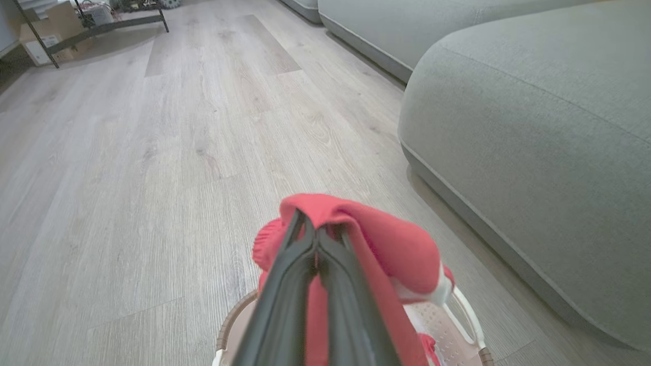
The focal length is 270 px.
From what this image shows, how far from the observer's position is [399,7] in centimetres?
89.6

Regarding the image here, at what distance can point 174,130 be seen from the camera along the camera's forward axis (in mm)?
937

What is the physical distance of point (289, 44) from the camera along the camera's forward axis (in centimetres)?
151.0

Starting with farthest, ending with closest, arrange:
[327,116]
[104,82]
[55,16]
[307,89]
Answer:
[55,16] → [104,82] → [307,89] → [327,116]

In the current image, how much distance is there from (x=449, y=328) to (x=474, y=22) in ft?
2.407

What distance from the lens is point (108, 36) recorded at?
6.181ft

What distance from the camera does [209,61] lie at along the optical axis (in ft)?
4.547

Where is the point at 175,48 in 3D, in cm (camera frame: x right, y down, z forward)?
(-92.1, -82.6, 158.2)

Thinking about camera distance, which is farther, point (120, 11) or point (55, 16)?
point (120, 11)

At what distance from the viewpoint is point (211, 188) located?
2.383 feet

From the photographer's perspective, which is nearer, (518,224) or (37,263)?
(518,224)

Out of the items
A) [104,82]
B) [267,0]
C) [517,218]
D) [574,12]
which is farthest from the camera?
[267,0]

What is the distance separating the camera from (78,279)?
1.825 ft

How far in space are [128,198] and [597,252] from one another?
3.122ft

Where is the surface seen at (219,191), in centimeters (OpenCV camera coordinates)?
(-28.4, 2.3, 71.6)

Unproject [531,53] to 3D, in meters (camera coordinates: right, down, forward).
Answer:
(0.314, -0.197, 0.394)

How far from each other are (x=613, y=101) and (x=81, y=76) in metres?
2.007

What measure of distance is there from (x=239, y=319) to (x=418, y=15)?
0.950 m

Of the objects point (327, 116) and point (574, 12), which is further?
point (327, 116)

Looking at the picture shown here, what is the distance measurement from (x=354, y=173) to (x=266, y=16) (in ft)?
5.996

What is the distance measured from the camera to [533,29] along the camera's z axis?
44.4 centimetres

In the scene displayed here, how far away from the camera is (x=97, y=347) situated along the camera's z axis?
1.521ft

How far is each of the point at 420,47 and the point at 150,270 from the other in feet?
3.155
